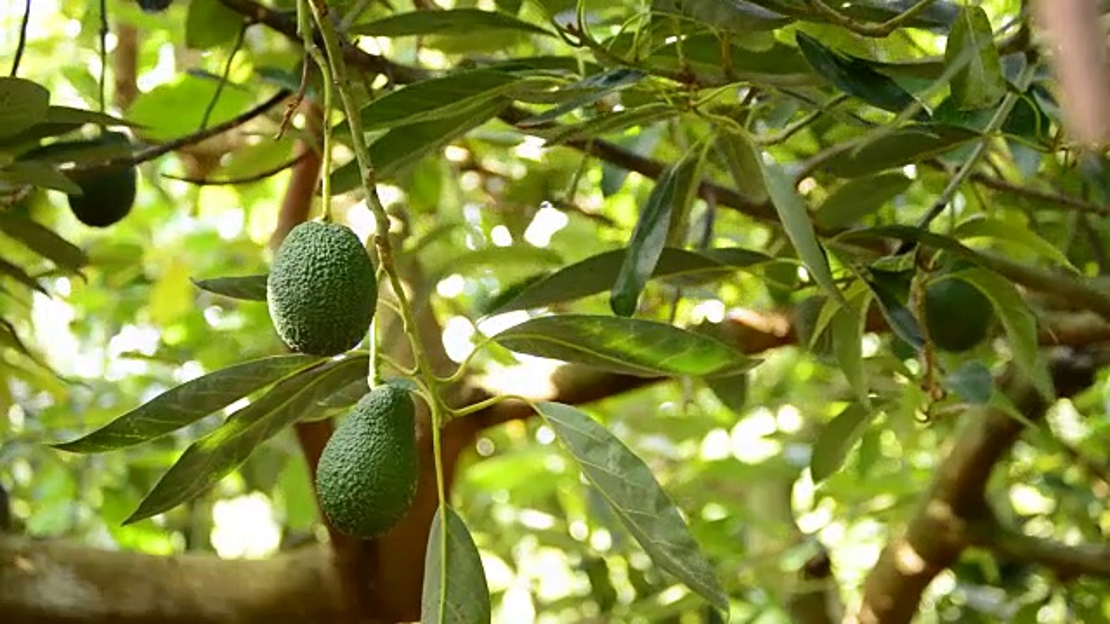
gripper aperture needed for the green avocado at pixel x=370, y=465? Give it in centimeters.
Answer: 6 cm
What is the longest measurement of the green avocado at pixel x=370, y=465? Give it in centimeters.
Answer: 9 cm
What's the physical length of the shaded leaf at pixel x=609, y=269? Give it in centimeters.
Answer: 20 cm
